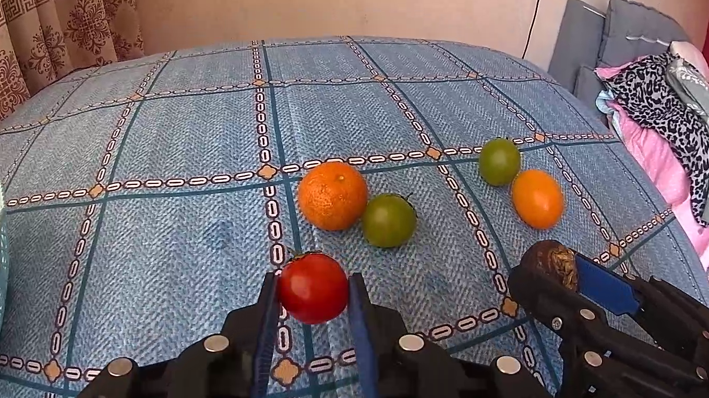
Question: So how far away from us is the blue checked bedspread near (151,178) in this picture (inches)? Format: JSON
Answer: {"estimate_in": 8.1}

Question: For my lab report, what is the width of the green tomato near (388,220) (inches)? Format: JSON
Answer: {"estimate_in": 1.2}

Question: Quick one: is the red tomato near (313,284) under 2 in wide? Format: JSON
Answer: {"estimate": true}

Question: Ignore everything else; how wide is the large orange near (333,189) (inches)? Format: JSON
Answer: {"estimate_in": 1.5}

